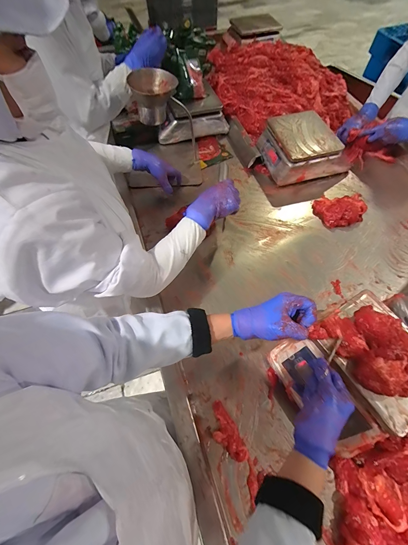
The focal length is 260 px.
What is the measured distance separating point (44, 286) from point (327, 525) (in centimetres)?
64.5

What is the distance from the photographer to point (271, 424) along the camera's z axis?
537 mm

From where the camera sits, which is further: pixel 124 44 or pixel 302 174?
pixel 124 44

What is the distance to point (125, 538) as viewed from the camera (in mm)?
162

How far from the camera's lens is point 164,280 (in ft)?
1.70

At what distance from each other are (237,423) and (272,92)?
3.693ft

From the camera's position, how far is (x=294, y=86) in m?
1.00

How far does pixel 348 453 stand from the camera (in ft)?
1.54

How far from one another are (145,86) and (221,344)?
76.7 centimetres

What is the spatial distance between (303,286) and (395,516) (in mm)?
465

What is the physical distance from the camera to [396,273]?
71.3 centimetres

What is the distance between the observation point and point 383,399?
0.43 m

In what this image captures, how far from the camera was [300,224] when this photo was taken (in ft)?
2.64

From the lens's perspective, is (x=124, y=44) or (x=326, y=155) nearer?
(x=326, y=155)

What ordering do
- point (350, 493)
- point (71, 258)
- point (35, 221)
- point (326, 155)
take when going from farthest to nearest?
point (326, 155) → point (350, 493) → point (71, 258) → point (35, 221)

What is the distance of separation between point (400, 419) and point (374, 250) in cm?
49.2

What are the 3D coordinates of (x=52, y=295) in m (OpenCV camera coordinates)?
(-0.256, 0.039, 0.432)

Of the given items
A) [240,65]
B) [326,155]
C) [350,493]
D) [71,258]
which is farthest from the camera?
[240,65]

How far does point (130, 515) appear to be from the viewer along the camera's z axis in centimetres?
17.7

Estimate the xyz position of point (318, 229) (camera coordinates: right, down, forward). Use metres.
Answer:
(0.356, -0.134, 0.795)

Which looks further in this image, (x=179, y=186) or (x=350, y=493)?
(x=179, y=186)

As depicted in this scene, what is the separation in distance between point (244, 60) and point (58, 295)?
1.19 metres

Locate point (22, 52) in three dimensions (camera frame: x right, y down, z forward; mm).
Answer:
(-219, -264, 307)
